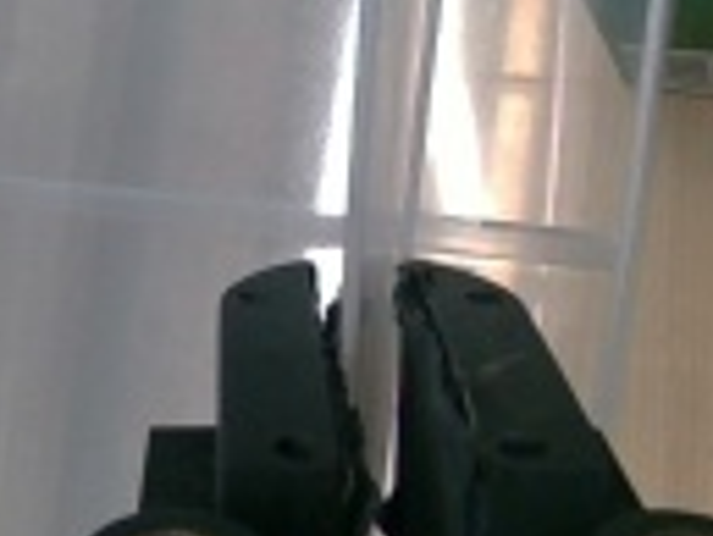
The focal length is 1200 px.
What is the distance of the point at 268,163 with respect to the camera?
0.18 m

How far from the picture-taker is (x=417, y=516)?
0.305 feet

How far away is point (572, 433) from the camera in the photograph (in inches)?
3.35

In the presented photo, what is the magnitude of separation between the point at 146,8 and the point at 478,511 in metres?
0.13

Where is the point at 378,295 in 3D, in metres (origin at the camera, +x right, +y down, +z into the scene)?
(0.002, 0.003, 0.136)

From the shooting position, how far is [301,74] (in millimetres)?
182

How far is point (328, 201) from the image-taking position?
0.587 ft

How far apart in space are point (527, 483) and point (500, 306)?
3.2 cm

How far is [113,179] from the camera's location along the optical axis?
189 millimetres

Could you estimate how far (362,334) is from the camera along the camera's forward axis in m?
0.13

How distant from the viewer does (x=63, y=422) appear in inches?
7.44

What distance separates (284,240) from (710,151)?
0.399 feet

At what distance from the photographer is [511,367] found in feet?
0.31

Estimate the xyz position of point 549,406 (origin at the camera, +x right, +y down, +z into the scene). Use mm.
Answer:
(14, 10, 88)

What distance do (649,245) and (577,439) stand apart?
0.624 feet

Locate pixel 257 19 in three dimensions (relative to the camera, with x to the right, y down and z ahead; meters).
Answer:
(-0.016, -0.038, 0.184)

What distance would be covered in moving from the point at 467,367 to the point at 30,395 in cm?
11.6
